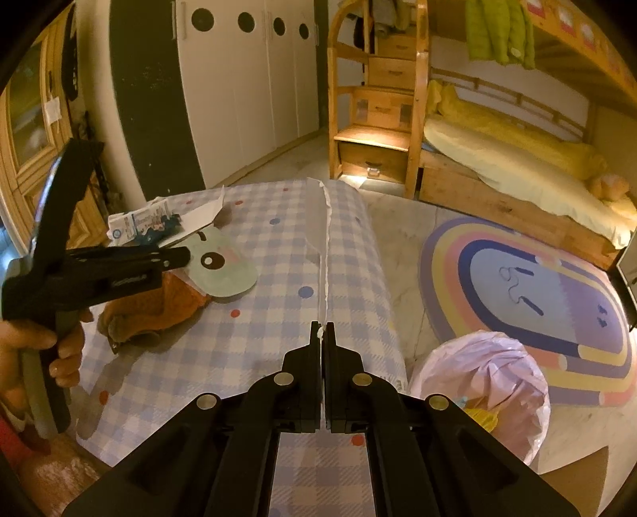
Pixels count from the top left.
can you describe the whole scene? it's a bedroom seen from above a table with a blue and white checked cloth, where a rusty-orange cloth item, a pale green piece with an eye-like design and some papers are lying. a black gripper is at the front, and a hand on the left is holding another black device. behind the table are white cupboard doors, a wooden bunk bed with drawer steps, a colourful rug and a bin lined with a pale pinkish bag.
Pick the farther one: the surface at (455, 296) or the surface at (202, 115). surface at (202, 115)
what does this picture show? a black gripper holds a thin, pale, see-through item over a table with a checked cloth in a bedroom with a wooden bunk bed.
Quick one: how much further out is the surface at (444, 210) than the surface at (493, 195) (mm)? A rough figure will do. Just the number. 179
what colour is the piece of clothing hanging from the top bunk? it's bright yellow-green.
